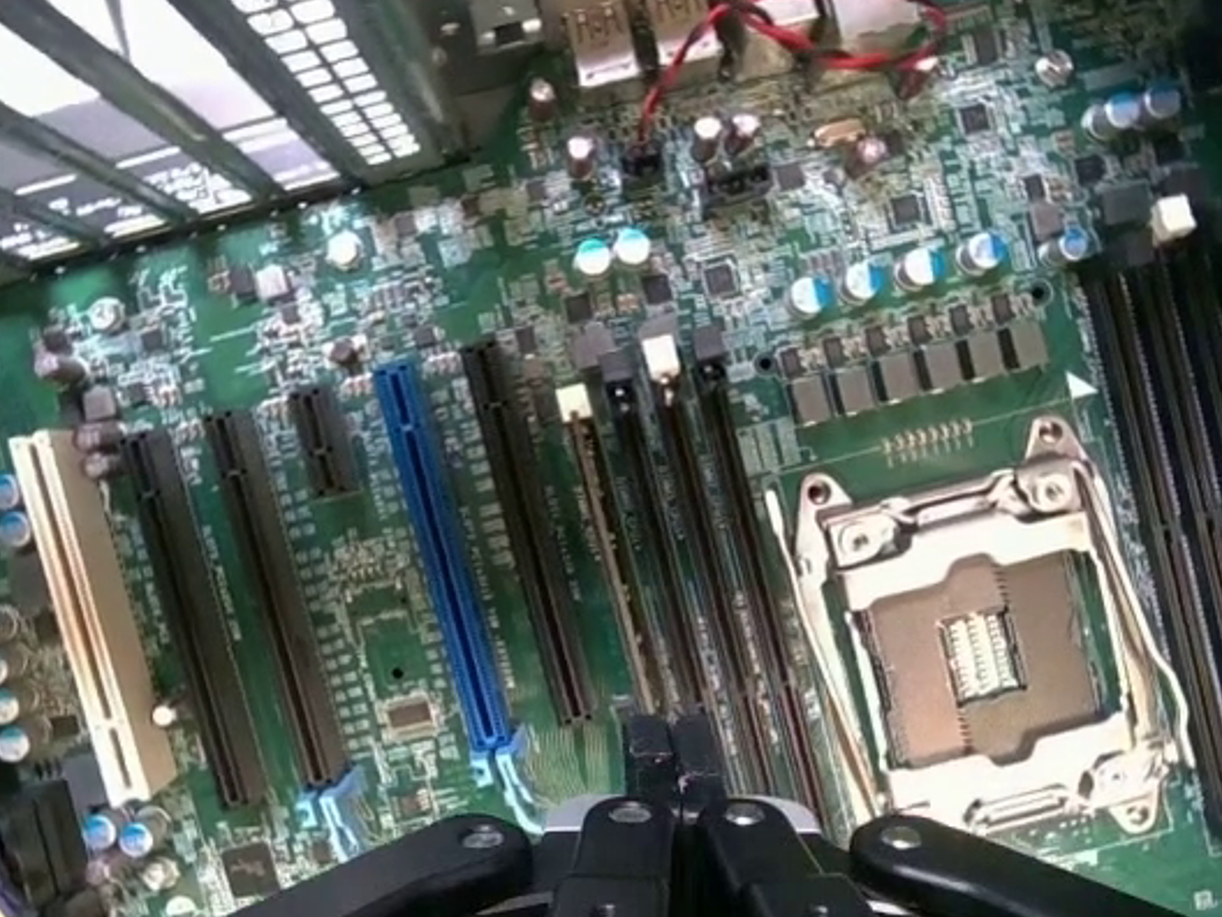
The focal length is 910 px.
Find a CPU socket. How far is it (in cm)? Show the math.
Location: (982, 647)
Endpoints: (947, 485), (1037, 821)
Apparent size = sqrt((1037 - 947)^2 + (821 - 485)^2) = 348 px
Real size: about 8.3 cm
Depth = focal length * real size / apparent size = 910 * 8.3 / 348 = 21.7 cm
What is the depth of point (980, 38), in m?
0.209
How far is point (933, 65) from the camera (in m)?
0.199
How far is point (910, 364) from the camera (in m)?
0.206
